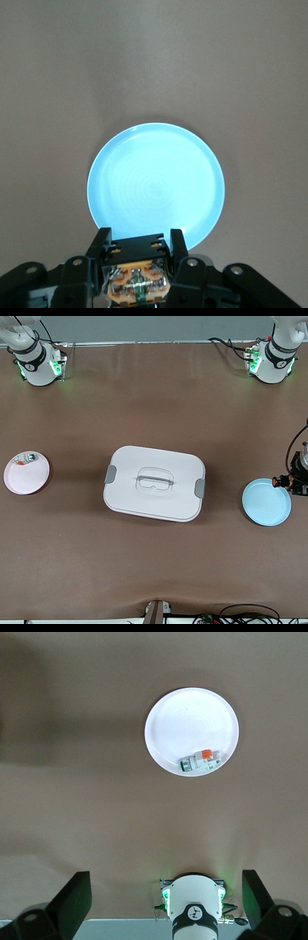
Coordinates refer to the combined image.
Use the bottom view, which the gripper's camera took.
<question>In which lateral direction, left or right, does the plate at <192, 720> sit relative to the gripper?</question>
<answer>right</answer>
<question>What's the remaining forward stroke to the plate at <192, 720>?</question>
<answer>roughly 0.360 m</answer>
